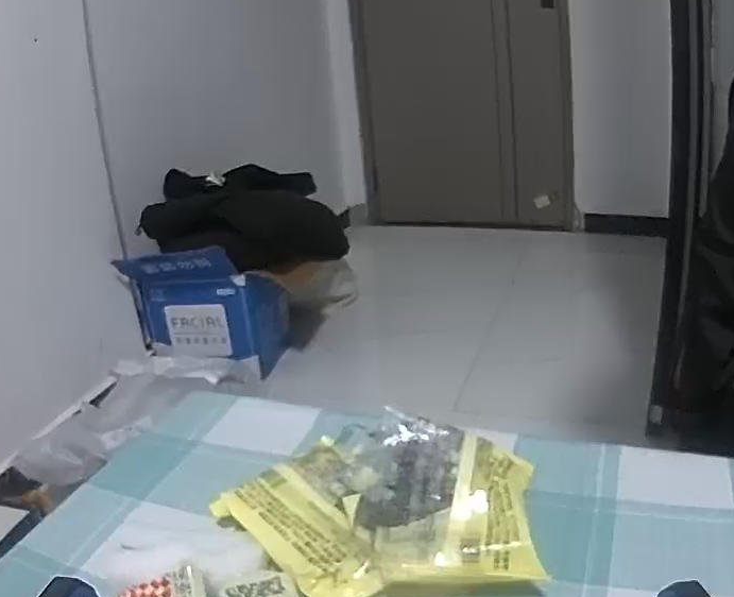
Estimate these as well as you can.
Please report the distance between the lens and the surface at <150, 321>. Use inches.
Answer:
56 in
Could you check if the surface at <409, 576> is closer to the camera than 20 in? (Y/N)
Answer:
Y
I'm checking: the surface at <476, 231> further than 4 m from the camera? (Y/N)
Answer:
N
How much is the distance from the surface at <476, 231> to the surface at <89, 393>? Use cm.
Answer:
164 cm
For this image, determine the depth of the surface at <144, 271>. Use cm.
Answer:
135 cm
